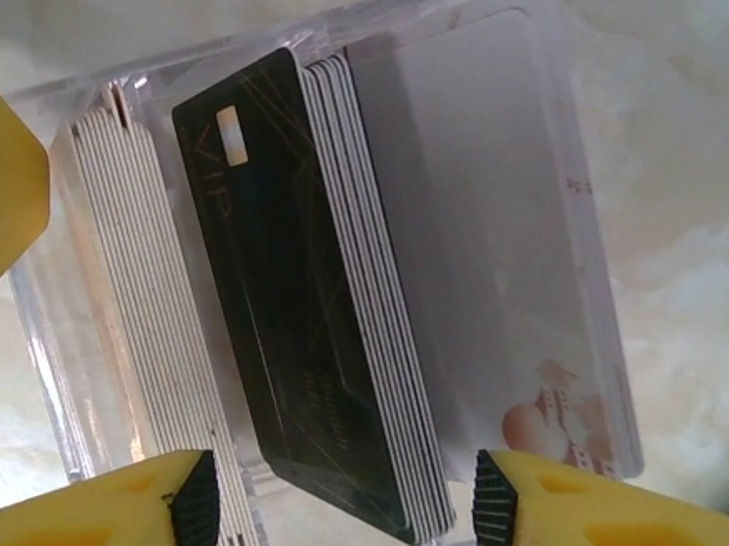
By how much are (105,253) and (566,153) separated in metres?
0.080

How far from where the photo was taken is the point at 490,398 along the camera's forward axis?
4.60 inches

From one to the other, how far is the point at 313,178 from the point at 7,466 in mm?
125

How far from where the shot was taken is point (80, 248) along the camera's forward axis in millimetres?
162

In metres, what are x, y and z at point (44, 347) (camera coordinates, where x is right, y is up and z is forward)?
(-0.082, -0.019, 0.165)

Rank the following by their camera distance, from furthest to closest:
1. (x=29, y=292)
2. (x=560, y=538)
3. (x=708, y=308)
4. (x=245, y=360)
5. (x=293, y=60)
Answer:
(x=708, y=308) > (x=29, y=292) > (x=245, y=360) > (x=293, y=60) > (x=560, y=538)

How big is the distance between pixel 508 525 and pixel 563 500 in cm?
1.0

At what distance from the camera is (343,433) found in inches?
4.63

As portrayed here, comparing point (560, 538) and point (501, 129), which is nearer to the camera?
point (560, 538)

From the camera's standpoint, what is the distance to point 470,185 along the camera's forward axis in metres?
0.108

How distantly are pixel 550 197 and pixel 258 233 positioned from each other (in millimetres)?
51

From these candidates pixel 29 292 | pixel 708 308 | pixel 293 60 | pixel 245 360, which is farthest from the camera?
pixel 708 308

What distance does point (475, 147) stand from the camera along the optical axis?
0.107m

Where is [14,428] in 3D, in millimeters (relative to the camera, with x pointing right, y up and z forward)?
(-91, -40, 168)

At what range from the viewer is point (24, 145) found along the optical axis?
0.106m

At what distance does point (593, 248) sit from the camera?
0.110 metres

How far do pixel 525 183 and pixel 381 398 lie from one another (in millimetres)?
43

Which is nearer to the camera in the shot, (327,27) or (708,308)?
(327,27)

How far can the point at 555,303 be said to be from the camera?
0.112m

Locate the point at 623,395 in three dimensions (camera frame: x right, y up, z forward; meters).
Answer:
(0.044, -0.021, 0.115)

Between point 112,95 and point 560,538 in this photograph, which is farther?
point 112,95

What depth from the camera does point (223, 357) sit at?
0.401 feet
